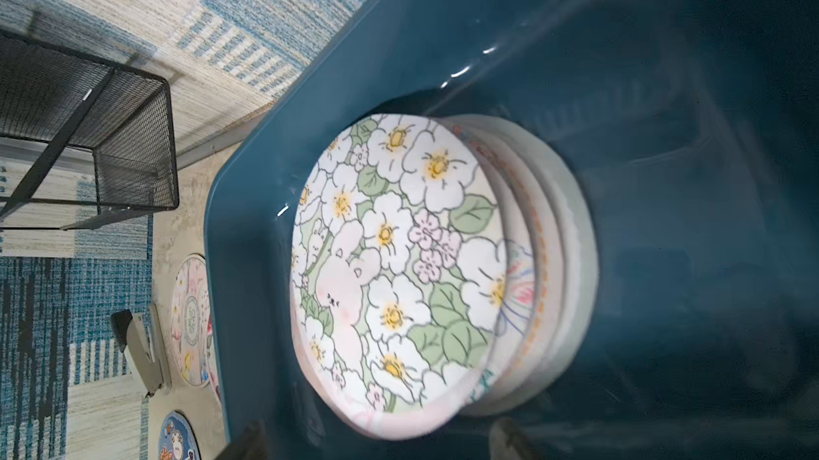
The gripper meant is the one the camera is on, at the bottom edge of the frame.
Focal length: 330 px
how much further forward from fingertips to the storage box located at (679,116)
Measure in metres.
Roughly 0.098 m.
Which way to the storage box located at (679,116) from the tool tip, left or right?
That's right.
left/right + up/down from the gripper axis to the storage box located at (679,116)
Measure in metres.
It's 0.134 m to the right and 0.074 m up in the gripper's frame.
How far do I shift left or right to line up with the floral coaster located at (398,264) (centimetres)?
1.0 cm to the right.
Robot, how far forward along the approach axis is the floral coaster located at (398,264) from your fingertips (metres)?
Estimated 0.117 m.
